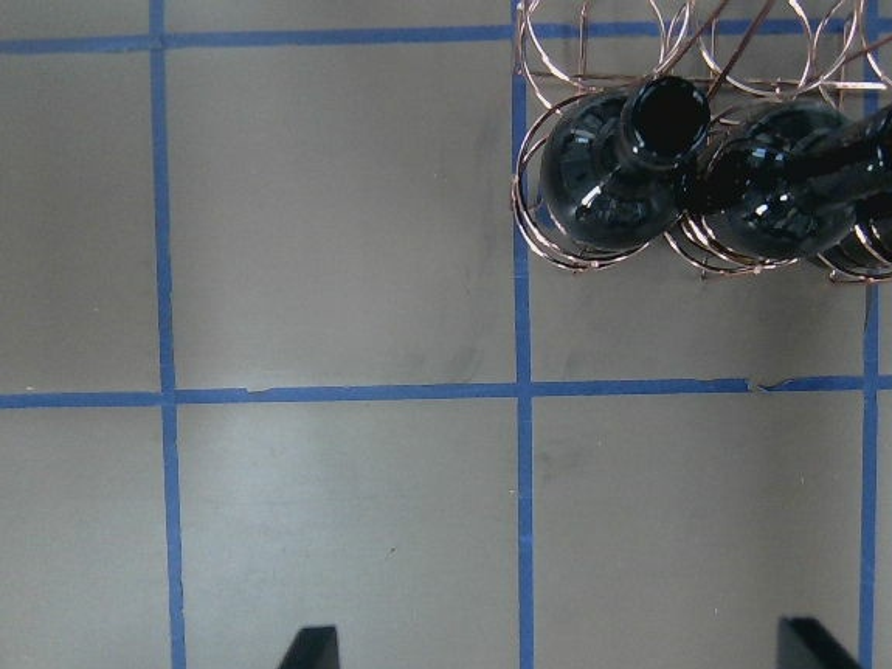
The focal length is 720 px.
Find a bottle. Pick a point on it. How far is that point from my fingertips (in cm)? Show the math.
Where the fingertips would meet: pixel (554, 637), depth ~ 16.0 cm
Bottle: pixel (646, 155), depth ~ 23.5 cm
Ahead = object depth - fingertip depth = 23.5 - 16.0 = 7.5 cm
Right of the fingertips ~ 3.5 cm
Down from the fingertips ~ -12.9 cm
Distance = sqrt(ahead**2 + right**2 + down**2) = sqrt(7.5**2 + 3.5**2 + (-12.9)**2) = 15.3 cm
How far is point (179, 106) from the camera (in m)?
0.479
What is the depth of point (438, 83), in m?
0.477
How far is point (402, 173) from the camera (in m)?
0.481
